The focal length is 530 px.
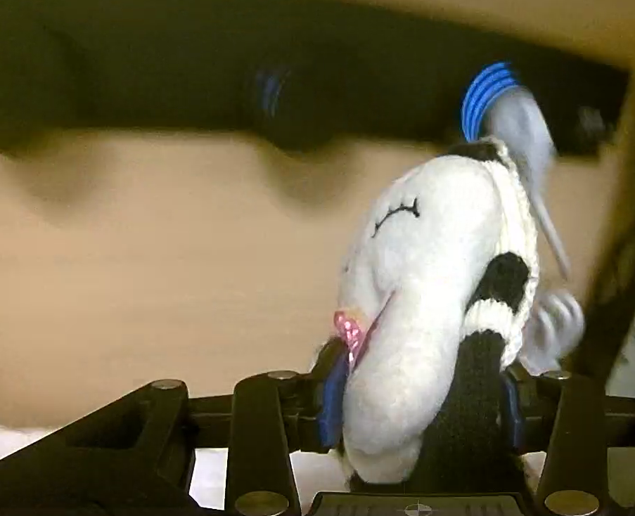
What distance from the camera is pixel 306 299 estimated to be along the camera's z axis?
1.140 ft

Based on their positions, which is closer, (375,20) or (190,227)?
(375,20)

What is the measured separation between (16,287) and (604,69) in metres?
0.42

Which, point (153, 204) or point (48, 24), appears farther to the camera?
point (153, 204)

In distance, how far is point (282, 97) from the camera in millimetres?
259

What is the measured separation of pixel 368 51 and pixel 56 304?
8.99 inches

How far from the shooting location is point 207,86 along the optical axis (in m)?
0.25

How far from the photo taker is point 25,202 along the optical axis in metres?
0.26

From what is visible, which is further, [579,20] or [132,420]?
[579,20]

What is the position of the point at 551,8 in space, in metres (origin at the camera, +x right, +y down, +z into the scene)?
(0.154, -0.171, 0.305)

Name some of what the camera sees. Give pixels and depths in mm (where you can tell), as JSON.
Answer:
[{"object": "white plush toy", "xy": [421, 301]}, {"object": "black wall rack", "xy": [202, 62], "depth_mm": 244}]

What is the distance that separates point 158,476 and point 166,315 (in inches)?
9.97

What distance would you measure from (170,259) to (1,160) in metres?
0.12

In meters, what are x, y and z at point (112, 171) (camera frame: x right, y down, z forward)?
(-0.113, -0.044, 0.269)

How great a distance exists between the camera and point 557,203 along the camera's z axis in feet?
1.30

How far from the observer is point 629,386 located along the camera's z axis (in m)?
0.38

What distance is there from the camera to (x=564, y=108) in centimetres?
33.2

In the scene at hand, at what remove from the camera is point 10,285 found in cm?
26.8
